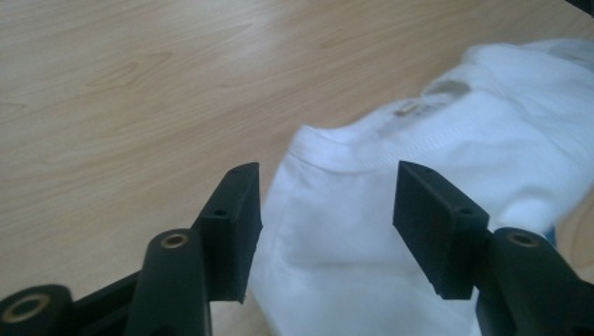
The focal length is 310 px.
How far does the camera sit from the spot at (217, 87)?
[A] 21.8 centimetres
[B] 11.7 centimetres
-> [A]
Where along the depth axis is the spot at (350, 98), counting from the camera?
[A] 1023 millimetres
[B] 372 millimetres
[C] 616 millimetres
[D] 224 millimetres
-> [D]
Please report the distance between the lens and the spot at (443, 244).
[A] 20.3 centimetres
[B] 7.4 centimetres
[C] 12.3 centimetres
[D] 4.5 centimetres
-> [B]
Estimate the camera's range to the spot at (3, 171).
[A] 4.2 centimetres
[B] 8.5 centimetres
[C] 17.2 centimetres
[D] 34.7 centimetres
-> [C]
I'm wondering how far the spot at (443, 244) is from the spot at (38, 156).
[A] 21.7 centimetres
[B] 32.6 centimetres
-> [A]
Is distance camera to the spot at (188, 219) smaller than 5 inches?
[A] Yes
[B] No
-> [B]
